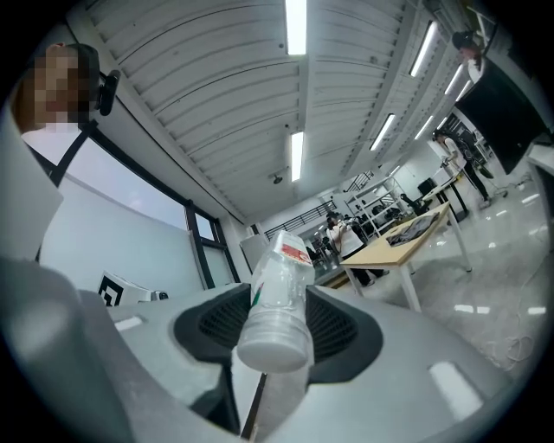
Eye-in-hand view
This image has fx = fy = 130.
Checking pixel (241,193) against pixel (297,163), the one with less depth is pixel (297,163).
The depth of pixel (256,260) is 2.44 metres.
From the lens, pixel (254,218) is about 4.04 metres away.
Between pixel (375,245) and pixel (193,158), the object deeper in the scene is pixel (193,158).
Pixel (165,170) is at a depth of 1.33 metres.
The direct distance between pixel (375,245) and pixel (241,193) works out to 2.74 metres.
